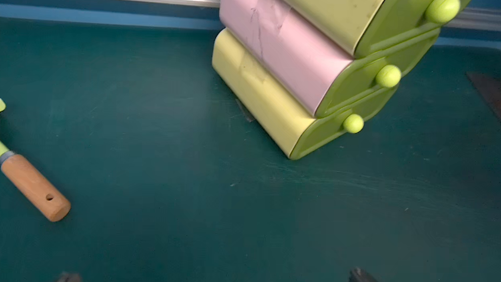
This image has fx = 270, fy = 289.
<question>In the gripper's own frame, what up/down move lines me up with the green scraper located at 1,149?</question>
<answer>down by 6.3 cm</answer>
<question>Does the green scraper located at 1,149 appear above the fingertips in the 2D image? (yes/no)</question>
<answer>yes</answer>
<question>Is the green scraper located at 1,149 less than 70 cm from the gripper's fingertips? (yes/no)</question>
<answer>yes</answer>
